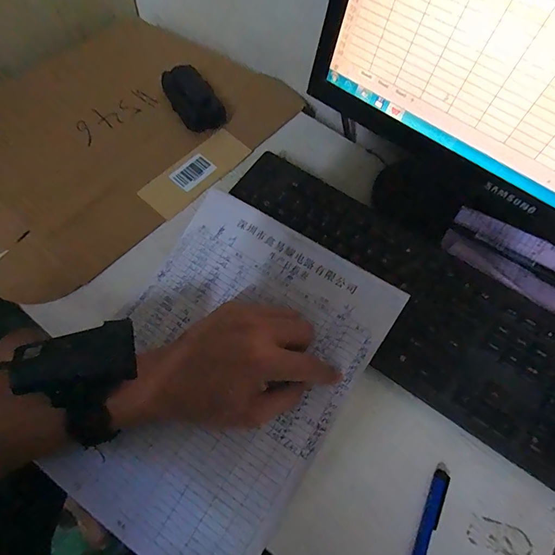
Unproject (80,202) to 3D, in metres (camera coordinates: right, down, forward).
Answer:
(-0.206, -0.078, 0.401)

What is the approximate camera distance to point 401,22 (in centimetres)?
31.2

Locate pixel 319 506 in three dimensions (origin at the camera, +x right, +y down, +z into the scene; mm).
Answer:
(33, 181, 302)

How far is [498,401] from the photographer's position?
1.067 ft

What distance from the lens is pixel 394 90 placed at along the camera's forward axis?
345 millimetres

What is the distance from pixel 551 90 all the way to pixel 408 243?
16.1 cm

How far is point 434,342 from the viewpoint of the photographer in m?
0.34

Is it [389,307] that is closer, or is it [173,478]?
[173,478]

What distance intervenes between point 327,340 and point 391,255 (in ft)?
0.35

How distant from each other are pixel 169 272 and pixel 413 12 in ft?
1.00

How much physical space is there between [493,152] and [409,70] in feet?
0.33

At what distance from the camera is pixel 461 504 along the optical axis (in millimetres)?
307

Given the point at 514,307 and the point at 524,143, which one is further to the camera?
the point at 514,307

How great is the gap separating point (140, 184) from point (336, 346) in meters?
0.28

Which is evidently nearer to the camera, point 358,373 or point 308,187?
point 358,373

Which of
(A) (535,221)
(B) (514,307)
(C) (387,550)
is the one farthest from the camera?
(A) (535,221)

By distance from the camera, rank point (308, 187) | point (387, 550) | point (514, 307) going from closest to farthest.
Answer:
1. point (387, 550)
2. point (514, 307)
3. point (308, 187)

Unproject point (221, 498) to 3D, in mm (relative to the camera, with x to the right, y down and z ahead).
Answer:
(-43, 169, 295)

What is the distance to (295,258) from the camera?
1.188 ft

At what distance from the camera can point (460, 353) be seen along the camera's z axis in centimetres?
34.0

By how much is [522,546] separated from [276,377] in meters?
0.23

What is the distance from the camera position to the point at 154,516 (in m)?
0.30

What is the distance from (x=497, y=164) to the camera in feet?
1.11
